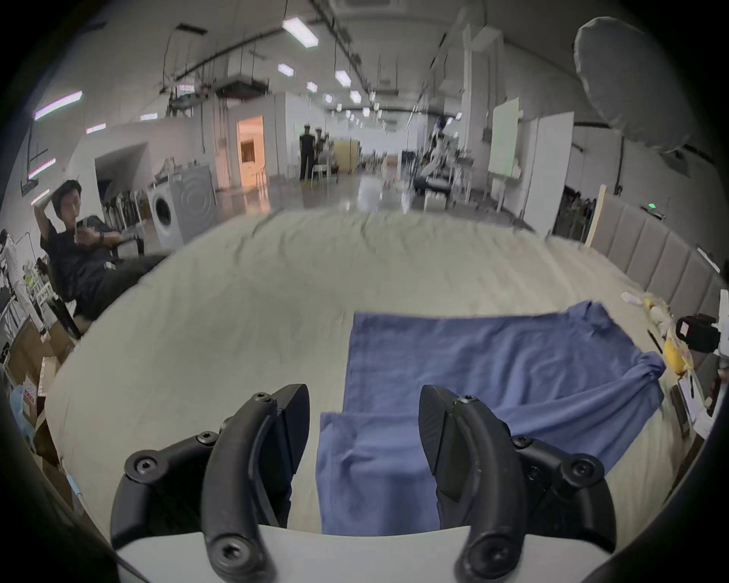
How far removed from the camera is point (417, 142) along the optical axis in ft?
18.725

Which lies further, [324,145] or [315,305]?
[324,145]

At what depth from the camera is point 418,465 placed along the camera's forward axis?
0.546 feet

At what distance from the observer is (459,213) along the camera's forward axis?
9.795 ft

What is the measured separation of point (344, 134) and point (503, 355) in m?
7.688

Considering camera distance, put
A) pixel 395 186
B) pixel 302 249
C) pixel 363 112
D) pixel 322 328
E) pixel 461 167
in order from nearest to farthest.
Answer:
pixel 322 328 < pixel 302 249 < pixel 461 167 < pixel 395 186 < pixel 363 112

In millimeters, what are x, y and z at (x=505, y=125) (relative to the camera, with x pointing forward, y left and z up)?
(2478, -2463, 2908)

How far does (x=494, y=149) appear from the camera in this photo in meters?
3.076

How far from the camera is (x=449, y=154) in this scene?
318.7 cm

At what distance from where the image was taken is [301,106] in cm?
506.7

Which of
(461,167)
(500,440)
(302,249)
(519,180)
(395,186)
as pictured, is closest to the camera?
(500,440)

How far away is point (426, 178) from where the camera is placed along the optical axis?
3.497 metres

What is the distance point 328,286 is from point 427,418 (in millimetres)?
349

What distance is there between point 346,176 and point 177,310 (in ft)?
21.773

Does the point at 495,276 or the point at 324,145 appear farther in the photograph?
the point at 324,145

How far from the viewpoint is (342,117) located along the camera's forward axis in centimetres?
550.8

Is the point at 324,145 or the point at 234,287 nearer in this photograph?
the point at 234,287

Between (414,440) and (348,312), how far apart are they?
8.86 inches

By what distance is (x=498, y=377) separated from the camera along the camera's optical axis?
245 mm

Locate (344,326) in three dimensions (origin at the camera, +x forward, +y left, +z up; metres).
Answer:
(0.334, 0.031, -0.053)

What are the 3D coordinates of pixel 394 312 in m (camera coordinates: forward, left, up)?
(0.361, -0.050, -0.035)

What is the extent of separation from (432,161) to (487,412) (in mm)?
4206

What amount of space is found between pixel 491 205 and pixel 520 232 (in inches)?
147.64
